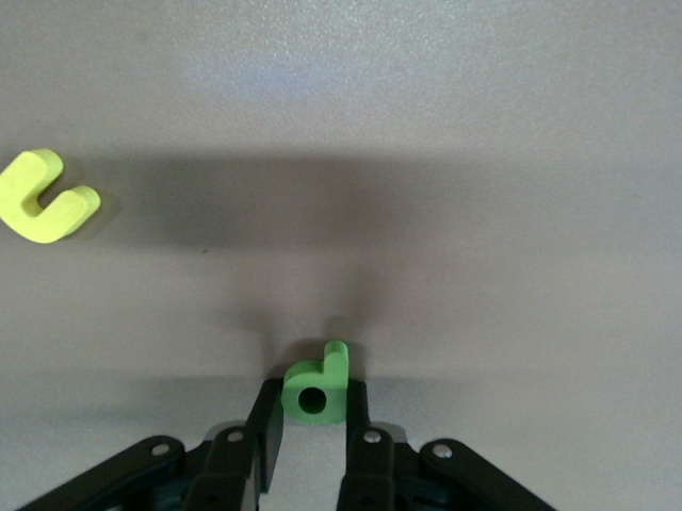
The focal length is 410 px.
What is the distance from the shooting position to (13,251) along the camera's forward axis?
13.5cm

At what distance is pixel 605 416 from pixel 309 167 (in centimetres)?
15.0

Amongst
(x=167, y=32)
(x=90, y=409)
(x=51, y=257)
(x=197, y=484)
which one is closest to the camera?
(x=197, y=484)

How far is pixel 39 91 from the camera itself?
11.9cm

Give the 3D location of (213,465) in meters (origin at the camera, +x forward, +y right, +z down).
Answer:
(0.104, -0.033, 0.053)

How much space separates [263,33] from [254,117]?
0.91 inches

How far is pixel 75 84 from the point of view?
119 mm

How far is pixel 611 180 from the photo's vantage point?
0.131 meters

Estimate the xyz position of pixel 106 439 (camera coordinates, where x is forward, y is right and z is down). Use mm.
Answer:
(162, -94, 72)

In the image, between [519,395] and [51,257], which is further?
[519,395]

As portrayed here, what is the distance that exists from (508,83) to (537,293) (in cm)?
7.1

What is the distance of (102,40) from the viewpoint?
0.115 m

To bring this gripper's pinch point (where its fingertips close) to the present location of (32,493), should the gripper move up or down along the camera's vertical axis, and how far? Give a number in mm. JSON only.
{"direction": "down", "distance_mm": 38}

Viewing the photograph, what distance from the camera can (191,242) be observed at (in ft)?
0.444

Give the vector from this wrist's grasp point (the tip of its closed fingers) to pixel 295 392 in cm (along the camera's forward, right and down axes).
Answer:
(-1.9, -0.6, -1.2)

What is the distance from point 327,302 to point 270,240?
0.029 meters

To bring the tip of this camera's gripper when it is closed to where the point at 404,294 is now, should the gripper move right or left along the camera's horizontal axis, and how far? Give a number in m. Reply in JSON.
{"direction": "right", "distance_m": 0.032}

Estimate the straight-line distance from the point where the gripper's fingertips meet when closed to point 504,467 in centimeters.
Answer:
8.3

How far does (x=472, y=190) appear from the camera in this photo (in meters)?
0.131

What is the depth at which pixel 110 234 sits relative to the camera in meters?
0.134

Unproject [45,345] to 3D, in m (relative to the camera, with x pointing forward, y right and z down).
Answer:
(0.147, -0.108, 0.032)

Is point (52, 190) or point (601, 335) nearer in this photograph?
point (52, 190)

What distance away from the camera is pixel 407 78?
120 mm

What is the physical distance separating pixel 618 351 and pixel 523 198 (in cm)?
7.3

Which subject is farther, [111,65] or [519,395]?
[519,395]

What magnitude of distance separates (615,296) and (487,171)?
67 millimetres

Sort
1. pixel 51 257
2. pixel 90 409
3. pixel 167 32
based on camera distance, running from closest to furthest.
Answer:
1. pixel 167 32
2. pixel 51 257
3. pixel 90 409
